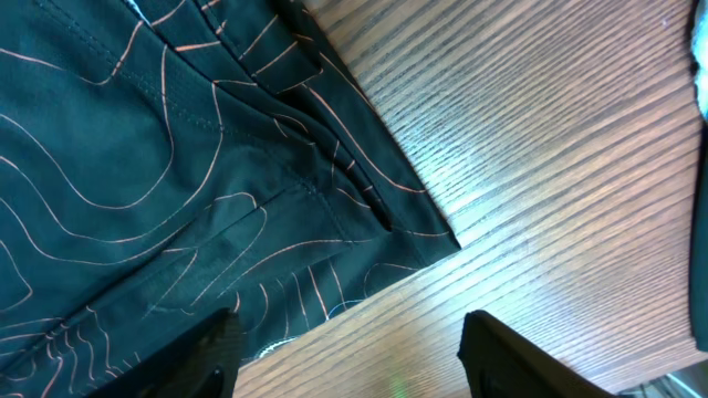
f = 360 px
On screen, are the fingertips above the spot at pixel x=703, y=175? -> No.
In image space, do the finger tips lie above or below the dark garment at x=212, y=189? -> Below.
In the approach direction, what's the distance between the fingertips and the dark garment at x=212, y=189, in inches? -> Around 2.6 inches.
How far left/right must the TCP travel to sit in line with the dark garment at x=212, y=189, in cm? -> 5.9 centimetres left.
